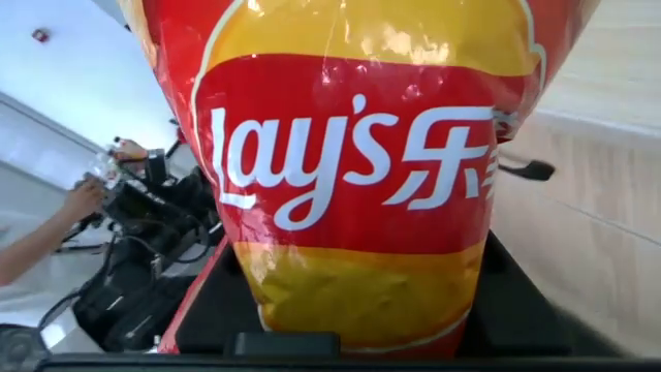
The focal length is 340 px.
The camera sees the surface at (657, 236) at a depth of 26.9 centimetres.
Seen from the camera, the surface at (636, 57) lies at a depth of 21.1 centimetres.
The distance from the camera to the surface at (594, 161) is 23.5 centimetres.
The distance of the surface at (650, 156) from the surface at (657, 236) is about 12.5 centimetres.
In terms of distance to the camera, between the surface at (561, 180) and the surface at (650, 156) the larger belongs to the surface at (561, 180).
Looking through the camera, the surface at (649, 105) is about 19.4 centimetres away.
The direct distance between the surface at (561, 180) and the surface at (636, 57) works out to 11.6 centimetres.
